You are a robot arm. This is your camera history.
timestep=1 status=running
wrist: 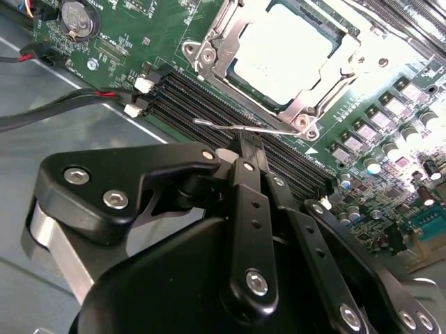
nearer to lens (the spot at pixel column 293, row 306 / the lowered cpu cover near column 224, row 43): the spot at pixel column 293, row 306
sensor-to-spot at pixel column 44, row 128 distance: 15.4 centimeters
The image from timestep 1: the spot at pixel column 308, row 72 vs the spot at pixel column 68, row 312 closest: the spot at pixel column 68, row 312
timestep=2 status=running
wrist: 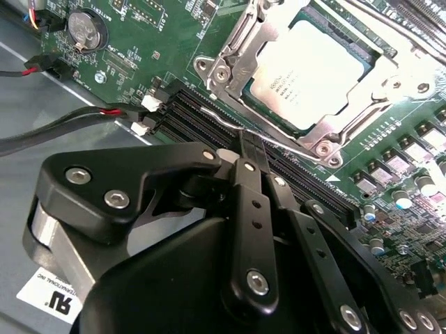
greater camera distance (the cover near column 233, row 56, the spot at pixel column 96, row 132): the spot at pixel column 96, row 132
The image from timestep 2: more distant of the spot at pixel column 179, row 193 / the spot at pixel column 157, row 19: the spot at pixel column 157, row 19
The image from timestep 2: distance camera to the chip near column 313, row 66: 12.9 centimeters
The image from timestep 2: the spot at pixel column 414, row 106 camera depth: 13.3 centimeters
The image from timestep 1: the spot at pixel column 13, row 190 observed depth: 12.4 centimeters
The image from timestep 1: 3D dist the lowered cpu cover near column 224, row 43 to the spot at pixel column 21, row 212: 13.1 centimeters
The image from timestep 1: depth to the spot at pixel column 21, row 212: 12.0 centimeters
